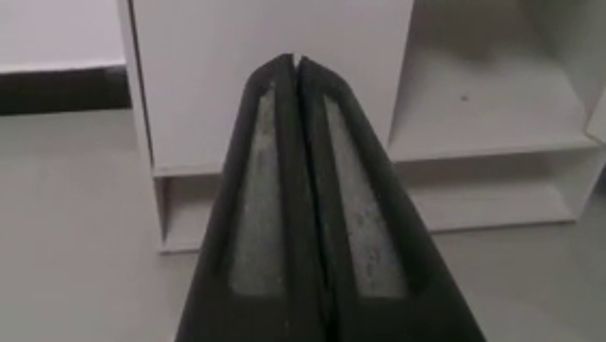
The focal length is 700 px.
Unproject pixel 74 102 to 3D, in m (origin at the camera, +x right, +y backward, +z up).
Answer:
(-0.305, -0.917, 0.091)

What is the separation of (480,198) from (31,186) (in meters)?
0.54

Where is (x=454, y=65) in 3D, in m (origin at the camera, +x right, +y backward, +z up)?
(0.173, -0.834, 0.123)

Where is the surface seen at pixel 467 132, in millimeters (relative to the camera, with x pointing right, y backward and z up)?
(170, -763, 42)

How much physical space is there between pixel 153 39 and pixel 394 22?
0.664 feet

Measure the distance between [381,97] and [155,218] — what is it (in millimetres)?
261

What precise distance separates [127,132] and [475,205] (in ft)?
1.45

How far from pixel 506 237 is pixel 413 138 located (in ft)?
0.61

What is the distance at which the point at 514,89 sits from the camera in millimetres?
810

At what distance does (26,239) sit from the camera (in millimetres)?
797

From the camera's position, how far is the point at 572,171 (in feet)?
2.73

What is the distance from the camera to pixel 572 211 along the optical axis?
33.43 inches

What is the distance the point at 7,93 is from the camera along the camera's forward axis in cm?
89.1

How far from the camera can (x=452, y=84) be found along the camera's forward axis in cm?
81.3

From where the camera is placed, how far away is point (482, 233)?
84.6 centimetres

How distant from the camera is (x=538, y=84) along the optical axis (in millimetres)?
817

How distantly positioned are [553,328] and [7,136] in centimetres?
68.3

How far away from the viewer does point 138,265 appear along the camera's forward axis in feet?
2.58
